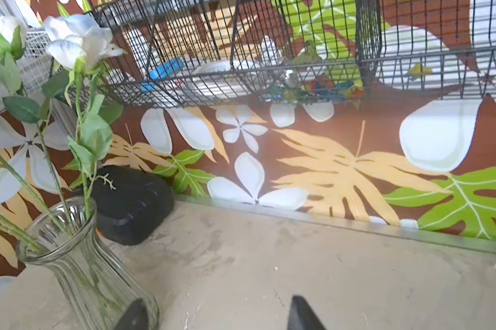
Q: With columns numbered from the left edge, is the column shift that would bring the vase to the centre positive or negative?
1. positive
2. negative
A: 1.
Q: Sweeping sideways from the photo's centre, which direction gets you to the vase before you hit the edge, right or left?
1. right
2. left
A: 2.
